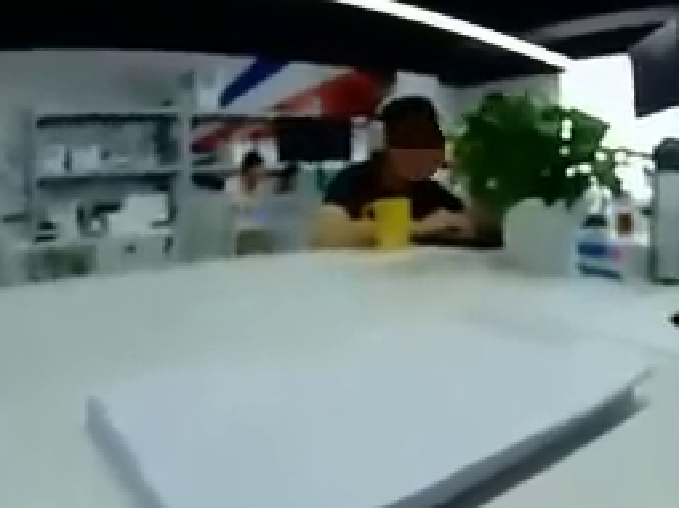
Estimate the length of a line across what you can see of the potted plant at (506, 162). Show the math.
Physical span ≈ 24.8 cm
Edges: (458, 135), (580, 204)
Apparent span = √((580 - 458)² + (204 - 135)²) = 140 px
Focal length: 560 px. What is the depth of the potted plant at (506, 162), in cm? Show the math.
Distance = focal length × physical span / apparent span = 560 × 24.8 / 140 = 99.2 cm
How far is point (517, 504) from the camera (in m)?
0.237
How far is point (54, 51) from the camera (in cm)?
398.4
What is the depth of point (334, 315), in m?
0.639
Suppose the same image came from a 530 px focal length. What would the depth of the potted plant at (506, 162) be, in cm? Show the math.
Distance = focal length × physical span / apparent span = 530 × 24.8 / 140 = 93.9 cm
